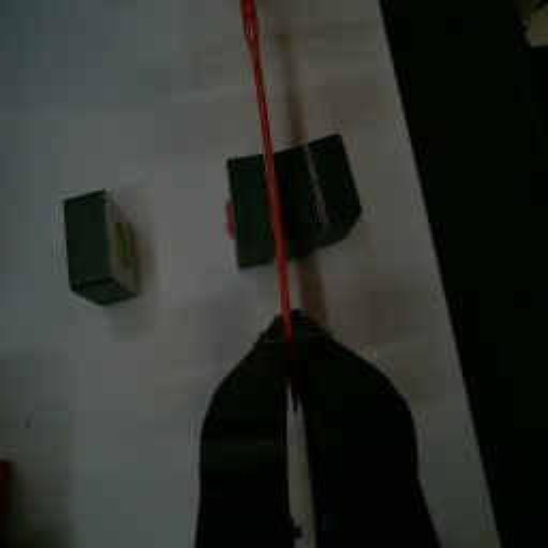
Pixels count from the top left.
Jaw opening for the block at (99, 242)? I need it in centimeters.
approx. 3.1 cm
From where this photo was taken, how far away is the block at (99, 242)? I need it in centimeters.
approx. 15.4 cm
